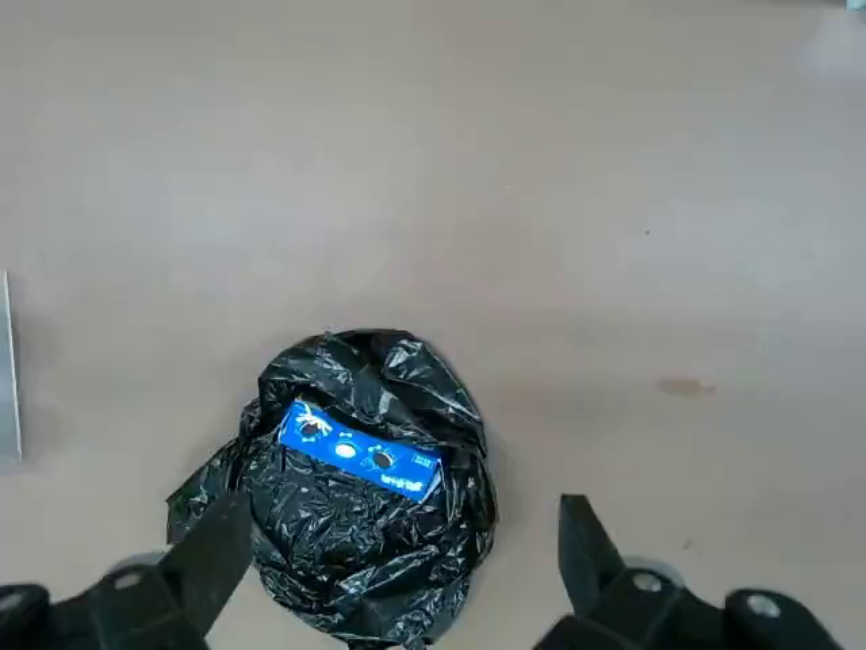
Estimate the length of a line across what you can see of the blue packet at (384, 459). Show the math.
Real size ≈ 18.5 cm
Edges: (284, 417), (439, 482)
Size in pixels = √((439 − 284)² + (482 − 417)²) = 168 px
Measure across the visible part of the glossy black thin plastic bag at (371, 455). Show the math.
Real size ≈ 36.1 cm
Edges: (284, 606), (434, 350)
Size in pixels = √((434 − 284)² + (606 − 350)²) = 297 px
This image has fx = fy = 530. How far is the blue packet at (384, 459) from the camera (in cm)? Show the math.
Distance from the camera = focal length × real size / size in pixels = 530 × 18.5 / 168 = 58.4 cm
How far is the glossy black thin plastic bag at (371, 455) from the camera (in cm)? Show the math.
Distance from the camera = focal length × real size / size in pixels = 530 × 36.1 / 297 = 64.4 cm
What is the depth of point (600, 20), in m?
0.586
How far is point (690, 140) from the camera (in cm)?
60.3
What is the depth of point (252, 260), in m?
0.612
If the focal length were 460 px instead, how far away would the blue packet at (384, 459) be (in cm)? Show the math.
Distance from the camera = focal length × real size / size in pixels = 460 × 18.5 / 168 = 50.7 cm
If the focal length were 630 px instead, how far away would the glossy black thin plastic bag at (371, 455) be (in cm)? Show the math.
Distance from the camera = focal length × real size / size in pixels = 630 × 36.1 / 297 = 76.6 cm
